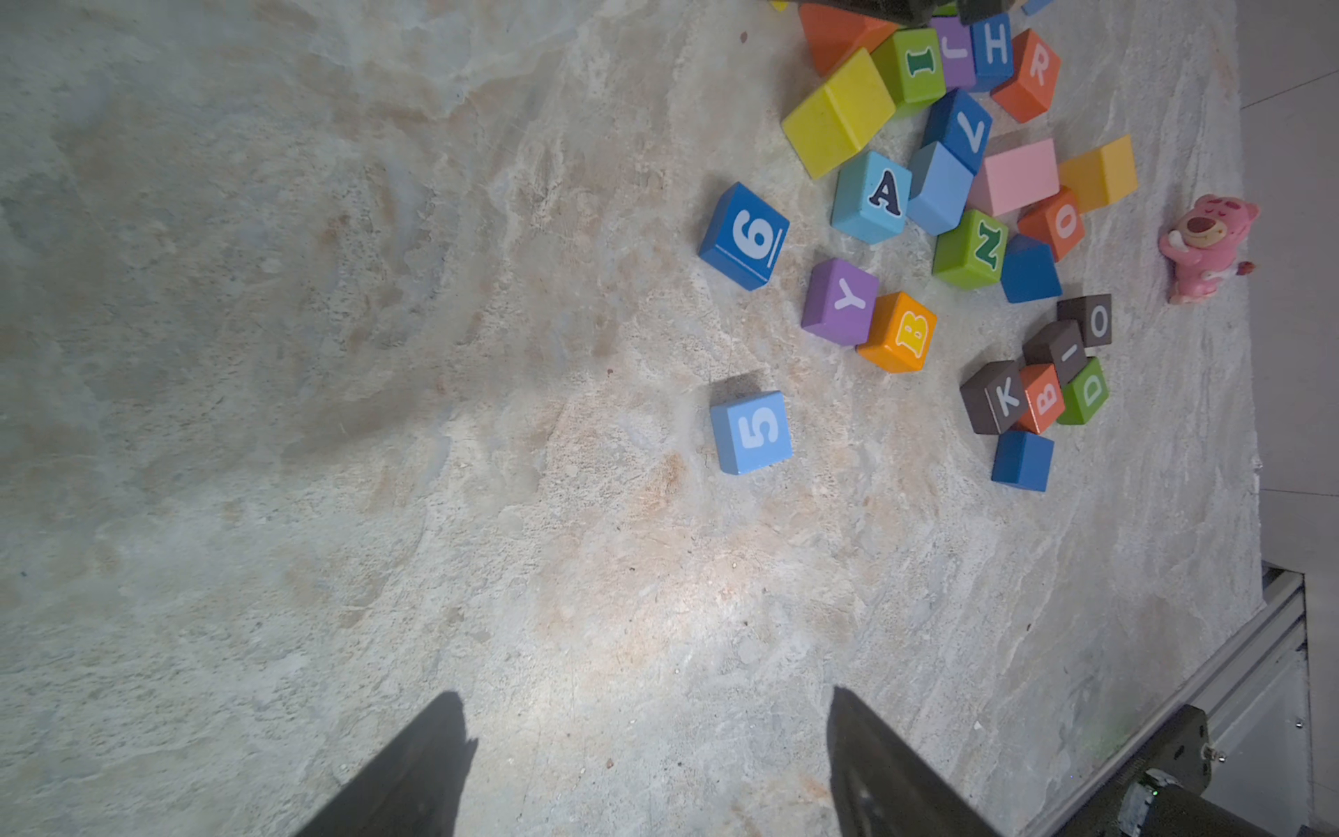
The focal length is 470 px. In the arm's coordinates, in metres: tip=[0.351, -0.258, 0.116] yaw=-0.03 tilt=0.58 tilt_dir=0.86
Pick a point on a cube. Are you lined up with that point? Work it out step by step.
Cube: pixel (750, 428)
Spot straight below the gripper: (554, 567)
Error right in the picture ≈ 0.081 m
Error up in the picture ≈ 0.051 m
Picture right, in the arm's axes = (cos(yaw), sin(yaw)) = (cos(-0.03), sin(-0.03)) = (1.000, -0.030)
Picture up, in the arm's axes = (-sin(yaw), cos(yaw)) = (0.030, 1.000)
Move = error right × picture right + error up × picture up = 0.081 × (1.000, -0.030) + 0.051 × (0.030, 1.000) = (0.083, 0.049) m
New position = tip + move = (0.351, -0.258) + (0.083, 0.049) = (0.434, -0.209) m
Distance to move = √(0.083² + 0.049²) = 0.096 m
Lined up (within 0.02 m)? 0.096 ≥ 0.02, so no
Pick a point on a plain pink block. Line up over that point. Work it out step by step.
Plain pink block: pixel (1015, 181)
Spot straight below the gripper: (554, 567)
Error right in the picture ≈ 0.247 m
Error up in the picture ≈ 0.176 m
Picture right, in the arm's axes = (cos(yaw), sin(yaw)) = (cos(-0.03), sin(-0.03)) = (1.000, -0.030)
Picture up, in the arm's axes = (-sin(yaw), cos(yaw)) = (0.030, 1.000)
Move = error right × picture right + error up × picture up = 0.247 × (1.000, -0.030) + 0.176 × (0.030, 1.000) = (0.252, 0.169) m
New position = tip + move = (0.351, -0.258) + (0.252, 0.169) = (0.603, -0.089) m
Distance to move = √(0.252² + 0.169²) = 0.303 m
Lined up before the move (within 0.02 m)? 0.303 ≥ 0.02, so no
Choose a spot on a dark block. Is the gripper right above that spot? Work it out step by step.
Dark block: pixel (1053, 347)
Spot straight below the gripper: (554, 567)
Error right in the picture ≈ 0.294 m
Error up in the picture ≈ 0.096 m
Picture right, in the arm's axes = (cos(yaw), sin(yaw)) = (cos(-0.03), sin(-0.03)) = (1.000, -0.030)
Picture up, in the arm's axes = (-sin(yaw), cos(yaw)) = (0.030, 1.000)
Move = error right × picture right + error up × picture up = 0.294 × (1.000, -0.030) + 0.096 × (0.030, 1.000) = (0.297, 0.087) m
New position = tip + move = (0.351, -0.258) + (0.297, 0.087) = (0.648, -0.171) m
Distance to move = √(0.297² + 0.087²) = 0.309 m
Lined up (within 0.02 m)? 0.309 ≥ 0.02, so no
